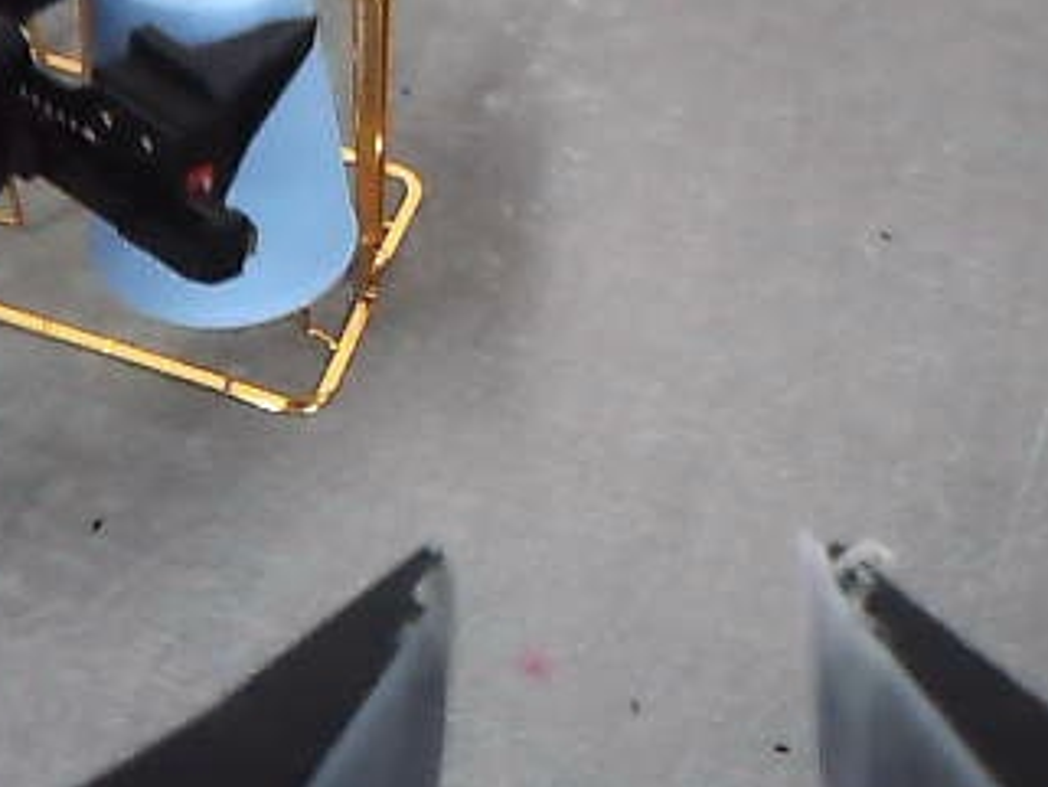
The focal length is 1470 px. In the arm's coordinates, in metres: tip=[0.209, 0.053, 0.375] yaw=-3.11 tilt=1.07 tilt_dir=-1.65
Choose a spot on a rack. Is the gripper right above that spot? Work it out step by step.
Rack: pixel (288, 396)
Spot straight below the gripper: below the picture
Error right in the picture ≈ -0.064 m
Error up in the picture ≈ 0.252 m
Picture right, in the arm's axes = (cos(yaw), sin(yaw)) = (cos(-3.11), sin(-3.11)) = (-1.000, -0.032)
Picture up, in the arm's axes = (-sin(yaw), cos(yaw)) = (0.032, -1.000)
Move = error right × picture right + error up × picture up = -0.064 × (-1.000, -0.032) + 0.252 × (0.032, -1.000) = (0.072, -0.250) m
Target = tip + move = (0.209, 0.053) + (0.072, -0.250) = (0.281, -0.197) m
Length of the move = √(0.072² + (-0.250)²) = 0.260 m
Lined up (within 0.02 m)? 0.260 ≥ 0.02, so no
